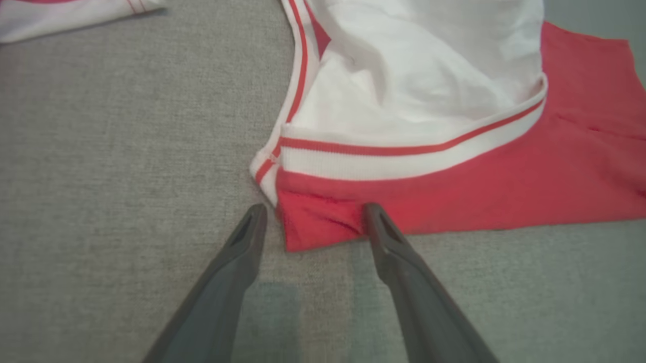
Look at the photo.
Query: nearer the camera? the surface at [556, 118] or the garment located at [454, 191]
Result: garment located at [454, 191]
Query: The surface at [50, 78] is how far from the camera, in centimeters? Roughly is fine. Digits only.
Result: 11
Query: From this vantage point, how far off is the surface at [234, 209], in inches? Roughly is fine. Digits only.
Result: 4
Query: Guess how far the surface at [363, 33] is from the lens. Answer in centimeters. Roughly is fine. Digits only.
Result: 11
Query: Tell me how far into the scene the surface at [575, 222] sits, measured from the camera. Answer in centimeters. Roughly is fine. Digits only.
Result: 15
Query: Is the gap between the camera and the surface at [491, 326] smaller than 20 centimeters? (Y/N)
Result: Y.
